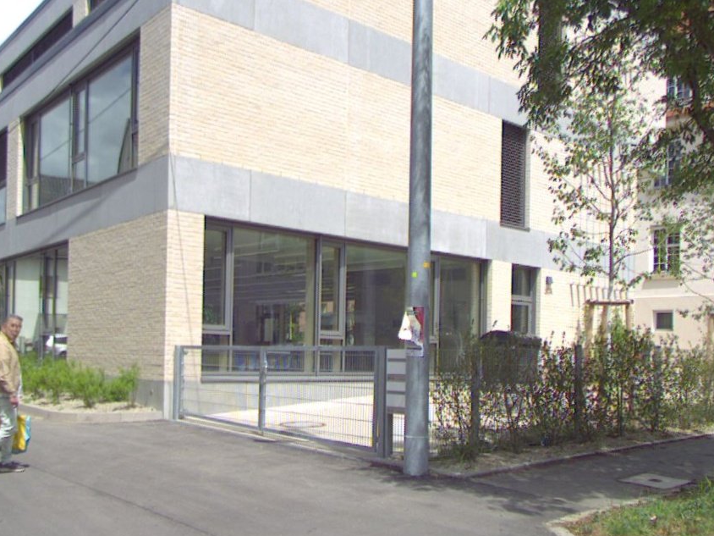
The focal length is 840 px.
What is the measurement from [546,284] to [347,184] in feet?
26.4

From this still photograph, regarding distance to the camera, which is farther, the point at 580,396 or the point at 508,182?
the point at 508,182

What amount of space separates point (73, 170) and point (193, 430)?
9191mm

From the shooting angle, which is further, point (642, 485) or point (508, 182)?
point (508, 182)

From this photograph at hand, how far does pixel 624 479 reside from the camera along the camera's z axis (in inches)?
363

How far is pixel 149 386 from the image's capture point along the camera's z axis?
585 inches

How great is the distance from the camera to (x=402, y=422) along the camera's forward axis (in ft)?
33.2

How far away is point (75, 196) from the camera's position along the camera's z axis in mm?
18260

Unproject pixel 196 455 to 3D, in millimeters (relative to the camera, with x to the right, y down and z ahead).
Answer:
(-1954, 2195, 9953)

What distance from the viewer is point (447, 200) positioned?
20.7m

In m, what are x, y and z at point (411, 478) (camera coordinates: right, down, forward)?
(0.55, 2.09, 8.67)

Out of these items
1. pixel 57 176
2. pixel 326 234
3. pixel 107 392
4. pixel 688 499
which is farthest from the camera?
pixel 57 176

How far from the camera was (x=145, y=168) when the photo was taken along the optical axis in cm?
1554

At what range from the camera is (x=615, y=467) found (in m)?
9.93

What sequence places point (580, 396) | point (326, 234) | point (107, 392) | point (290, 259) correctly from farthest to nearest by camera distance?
point (290, 259) → point (326, 234) → point (107, 392) → point (580, 396)

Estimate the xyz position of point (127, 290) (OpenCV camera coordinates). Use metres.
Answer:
(-4.46, 0.38, 15.89)

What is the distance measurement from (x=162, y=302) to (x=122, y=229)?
2.32 metres

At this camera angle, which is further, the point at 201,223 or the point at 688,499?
the point at 201,223

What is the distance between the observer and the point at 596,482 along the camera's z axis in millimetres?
9044

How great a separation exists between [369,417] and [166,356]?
17.3 feet

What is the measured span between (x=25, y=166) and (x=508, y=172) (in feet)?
42.2

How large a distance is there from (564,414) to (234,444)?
4.31m

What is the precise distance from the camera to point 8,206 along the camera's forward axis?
22168 millimetres
